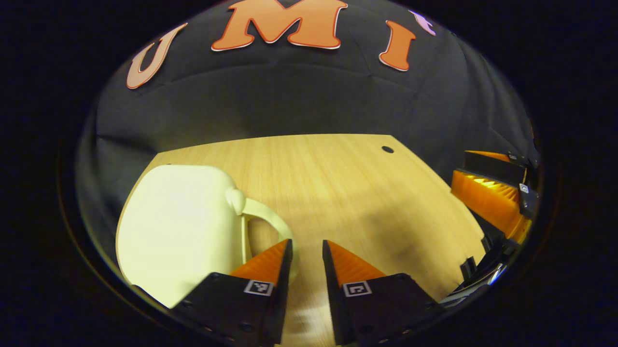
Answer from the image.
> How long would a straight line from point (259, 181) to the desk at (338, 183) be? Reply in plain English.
Roughly 0.200 metres in a straight line.
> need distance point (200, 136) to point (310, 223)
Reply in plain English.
They're about 0.494 metres apart.
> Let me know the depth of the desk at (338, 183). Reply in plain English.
Close to 0.377 metres.
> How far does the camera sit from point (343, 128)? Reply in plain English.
I'd say 0.556 metres.
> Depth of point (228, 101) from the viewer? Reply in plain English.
Its depth is about 0.369 metres.
